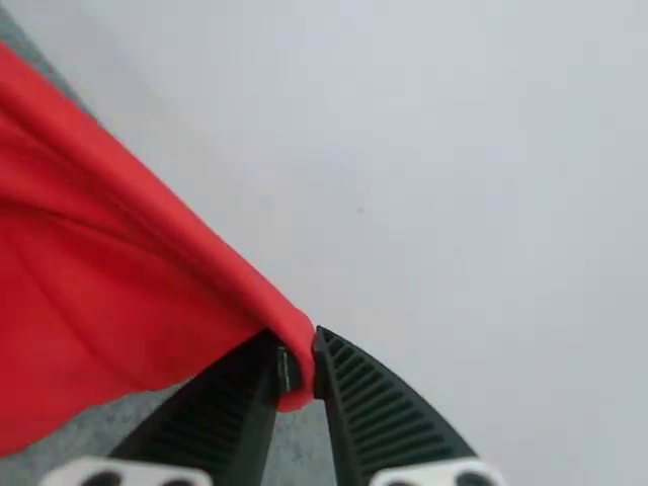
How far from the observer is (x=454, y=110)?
265 millimetres

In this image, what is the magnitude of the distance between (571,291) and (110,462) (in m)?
0.30

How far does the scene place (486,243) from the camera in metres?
0.30

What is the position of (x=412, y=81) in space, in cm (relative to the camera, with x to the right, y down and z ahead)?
(4.5, -9.2, 26.0)

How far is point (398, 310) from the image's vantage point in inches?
13.69

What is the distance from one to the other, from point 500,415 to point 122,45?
0.39m

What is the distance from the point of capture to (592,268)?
297mm

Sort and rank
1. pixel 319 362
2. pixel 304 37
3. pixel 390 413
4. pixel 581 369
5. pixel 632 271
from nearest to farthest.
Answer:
pixel 390 413 → pixel 319 362 → pixel 304 37 → pixel 632 271 → pixel 581 369

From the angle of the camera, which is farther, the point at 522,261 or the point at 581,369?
the point at 581,369

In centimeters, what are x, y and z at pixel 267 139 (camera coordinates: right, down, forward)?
(-4.2, -6.7, 29.2)

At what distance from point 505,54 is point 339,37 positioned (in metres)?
0.09

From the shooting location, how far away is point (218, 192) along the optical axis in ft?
1.06

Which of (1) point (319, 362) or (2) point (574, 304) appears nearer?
(1) point (319, 362)

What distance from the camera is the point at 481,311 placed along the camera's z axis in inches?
13.09

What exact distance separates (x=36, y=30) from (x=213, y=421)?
0.29 metres

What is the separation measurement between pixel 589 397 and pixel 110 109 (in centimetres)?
40.6

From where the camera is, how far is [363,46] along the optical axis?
256mm

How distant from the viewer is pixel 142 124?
0.30 m

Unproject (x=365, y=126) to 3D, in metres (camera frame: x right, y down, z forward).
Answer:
(0.019, -0.071, 0.275)

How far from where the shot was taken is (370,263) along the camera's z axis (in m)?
0.33

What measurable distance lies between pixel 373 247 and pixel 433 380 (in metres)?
0.13

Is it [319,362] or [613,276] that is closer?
[319,362]

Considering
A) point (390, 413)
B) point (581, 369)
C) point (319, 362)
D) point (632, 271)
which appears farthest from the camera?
point (581, 369)
